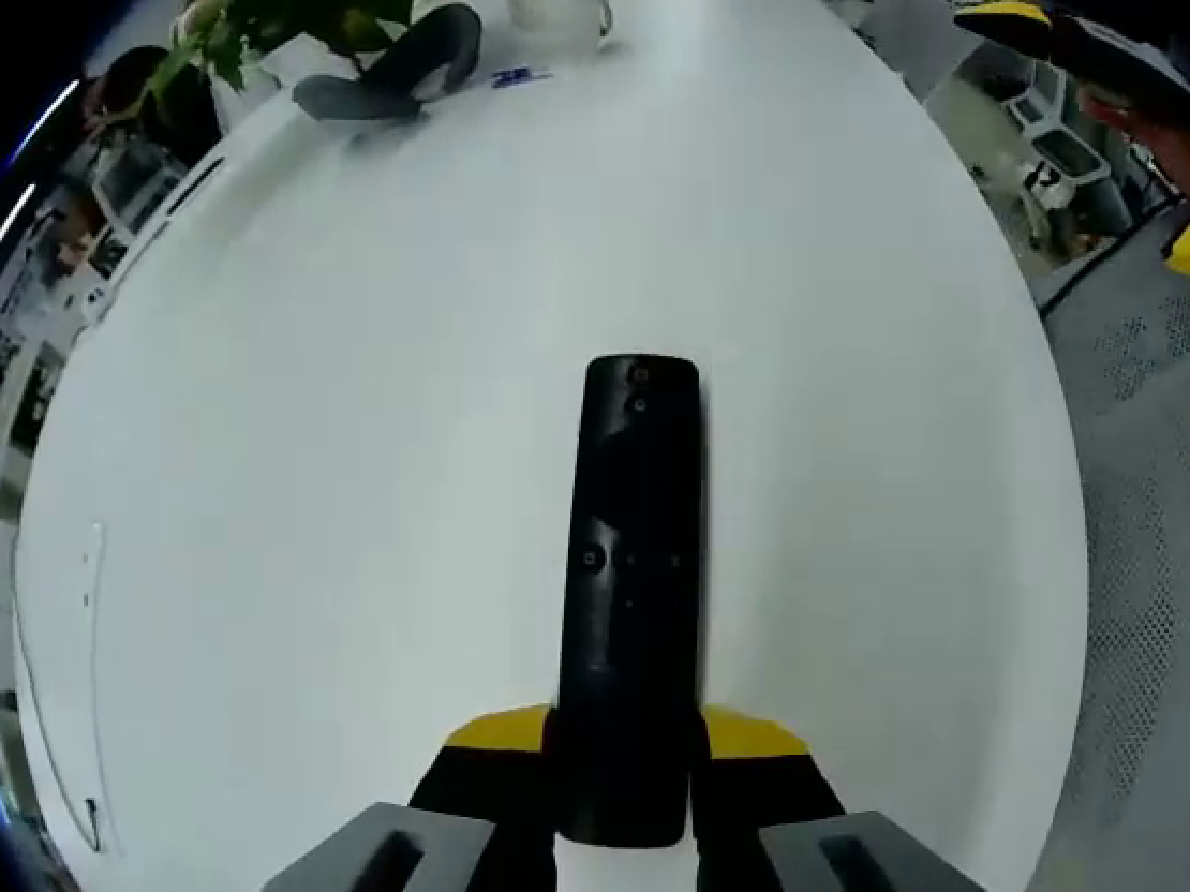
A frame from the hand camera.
breadth of the long black remote control @ (622, 730): 35 mm.
estimated depth of the long black remote control @ (622, 730): 102 mm.
